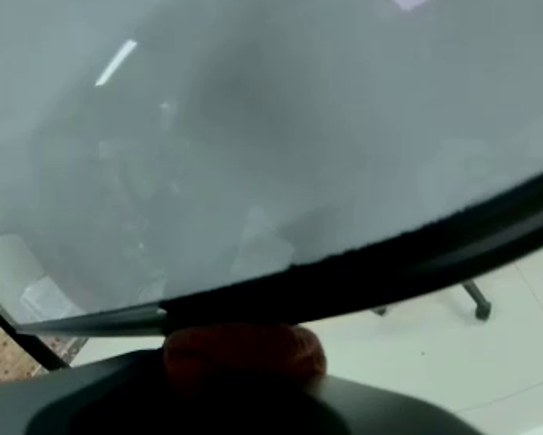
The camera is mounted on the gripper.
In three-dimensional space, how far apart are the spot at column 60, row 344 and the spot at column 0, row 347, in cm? Roughly 62.0 cm.
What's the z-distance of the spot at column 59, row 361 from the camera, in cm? It's roughly 31.4 cm from the lens.
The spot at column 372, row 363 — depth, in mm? It's 787 mm away.
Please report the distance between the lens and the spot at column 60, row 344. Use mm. Approximately 1559 mm.
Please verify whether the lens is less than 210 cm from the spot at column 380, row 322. Yep.
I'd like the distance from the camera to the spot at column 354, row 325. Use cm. Maybe 92.5 cm.
